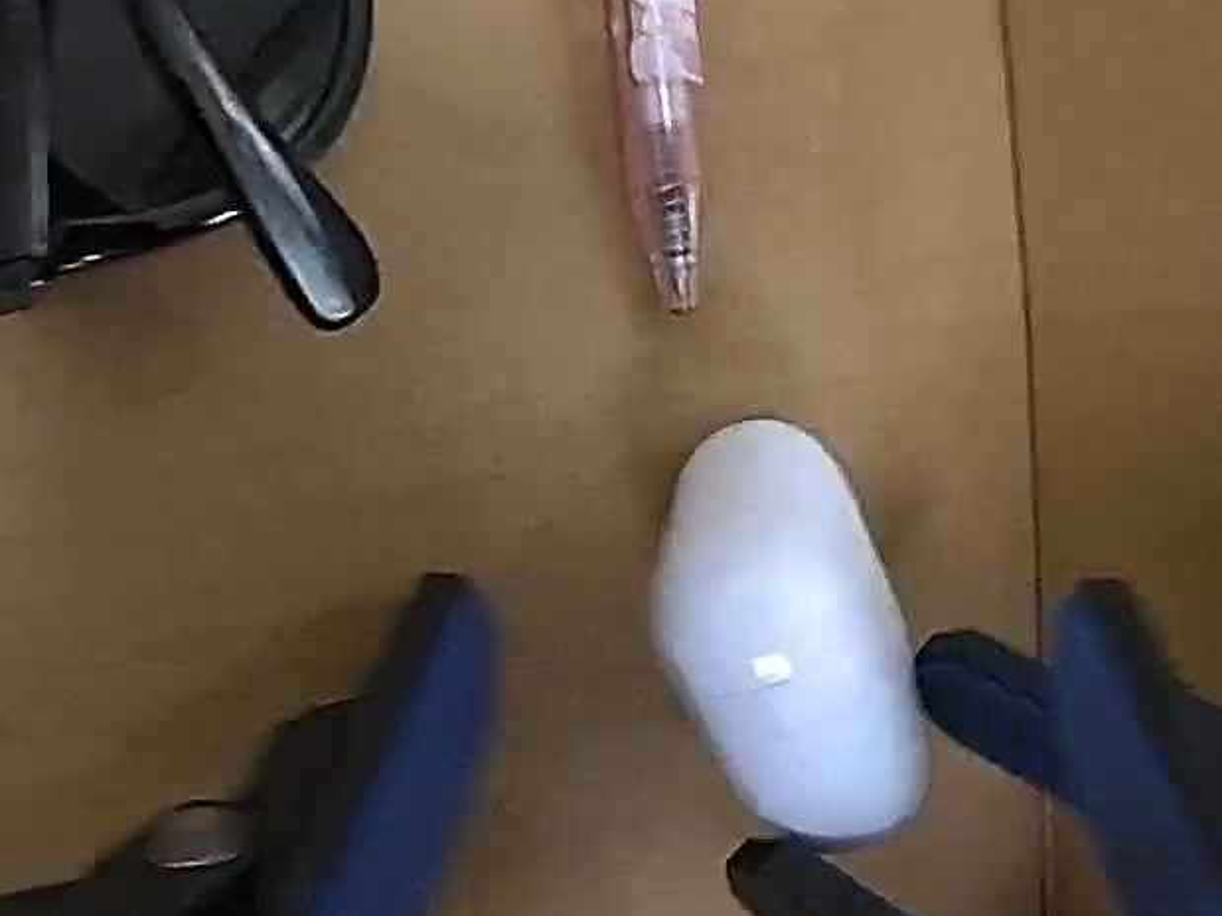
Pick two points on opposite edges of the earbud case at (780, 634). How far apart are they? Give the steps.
Physical size ≈ 5.3 cm
Endpoints: (706, 439), (860, 843)
Size in pixels = √((860 - 706)² + (843 - 439)²) = 432 px
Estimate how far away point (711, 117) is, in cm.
16.9
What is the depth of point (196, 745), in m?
0.12
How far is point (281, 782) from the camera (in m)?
0.08
